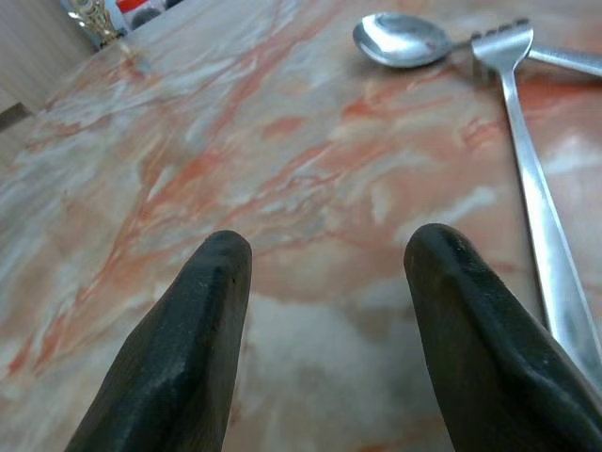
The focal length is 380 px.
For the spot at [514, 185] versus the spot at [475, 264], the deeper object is the spot at [514, 185].
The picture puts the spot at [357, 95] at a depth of 0.214 metres.
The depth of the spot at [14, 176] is 0.380 metres.
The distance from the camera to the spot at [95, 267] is 0.209 metres.
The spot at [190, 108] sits 0.305 metres from the camera.
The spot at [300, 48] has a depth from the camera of 0.295 metres.
